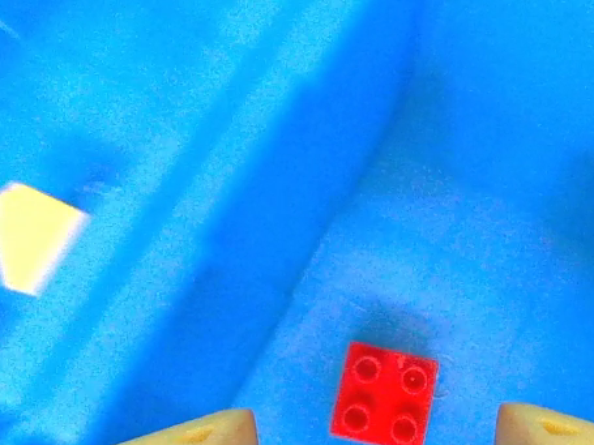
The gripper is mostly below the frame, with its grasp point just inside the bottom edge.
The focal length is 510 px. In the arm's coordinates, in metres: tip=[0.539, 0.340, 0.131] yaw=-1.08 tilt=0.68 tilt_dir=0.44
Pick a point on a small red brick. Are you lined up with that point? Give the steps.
Small red brick: at (385, 396)
Spot straight below the gripper: (367, 400)
Offset right in the image ≈ 0.006 m
Offset up in the image ≈ 0.001 m
Image right, in the arm's axes = (cos(yaw), sin(yaw)) = (cos(-1.08), sin(-1.08)) = (0.471, -0.882)
Image up, in the arm's axes = (-sin(yaw), cos(yaw)) = (0.882, 0.471)
Move = offset right × image right + offset up × image up = 0.006 × (0.471, -0.882) + 0.001 × (0.882, 0.471) = (0.004, -0.005) m
Target = tip + move = (0.539, 0.340) + (0.004, -0.005) = (0.543, 0.335) m
Distance to move = √(0.004² + (-0.005)²) = 0.006 m
Lined up (within 0.02 m)? 0.006 < 0.02, so yes
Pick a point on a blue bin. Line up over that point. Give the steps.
Blue bin: at (214, 120)
Spot straight below the gripper: (367, 400)
Offset right in the image ≈ -0.029 m
Offset up in the image ≈ 0.055 m
Image right, in the arm's axes = (cos(yaw), sin(yaw)) = (cos(-1.08), sin(-1.08)) = (0.471, -0.882)
Image up, in the arm's axes = (-sin(yaw), cos(yaw)) = (0.882, 0.471)
Move = offset right × image right + offset up × image up = -0.029 × (0.471, -0.882) + 0.055 × (0.882, 0.471) = (0.035, 0.051) m
Target = tip + move = (0.539, 0.340) + (0.035, 0.051) = (0.574, 0.391) m
Distance to move = √(0.035² + 0.051²) = 0.062 m
Lined up to begin with (within 0.02 m)? 0.062 ≥ 0.02, so no
